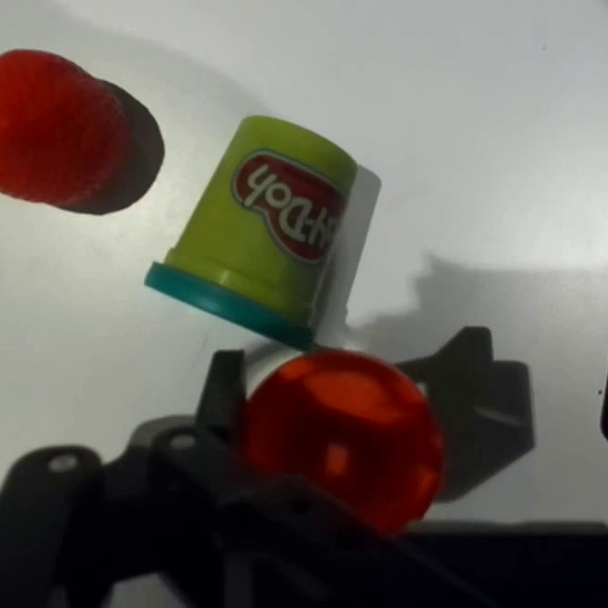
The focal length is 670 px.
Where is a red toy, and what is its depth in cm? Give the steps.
Location: (38, 123)
Edges: (5, 193), (80, 67)
Apparent size = sqrt((80 - 5)^2 + (193 - 67)^2) = 147 px
True size: about 4.1 cm
Distance = focal length * true size / apparent size = 670 * 4.1 / 147 = 18.7 cm
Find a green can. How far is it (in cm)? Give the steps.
Location: (243, 270)
Edges: (225, 318), (304, 128)
Apparent size = sqrt((304 - 225)^2 + (318 - 128)^2) = 206 px
True size: about 5.5 cm
Distance = focal length * true size / apparent size = 670 * 5.5 / 206 = 17.9 cm
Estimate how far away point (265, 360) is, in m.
0.221
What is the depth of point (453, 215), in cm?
21.5
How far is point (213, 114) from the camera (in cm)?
21.7
